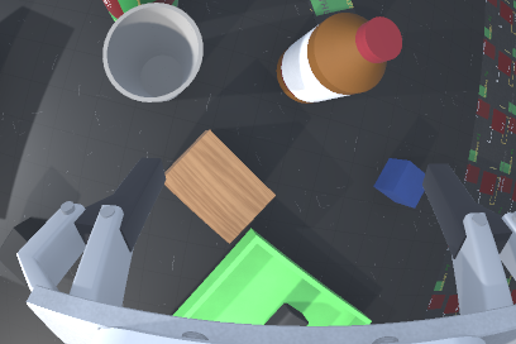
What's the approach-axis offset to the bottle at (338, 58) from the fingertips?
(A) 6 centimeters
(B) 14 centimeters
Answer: (B)
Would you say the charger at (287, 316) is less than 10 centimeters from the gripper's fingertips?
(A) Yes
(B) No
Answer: (B)
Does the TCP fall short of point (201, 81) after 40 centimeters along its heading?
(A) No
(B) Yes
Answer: (A)
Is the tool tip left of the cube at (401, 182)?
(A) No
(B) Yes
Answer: (B)
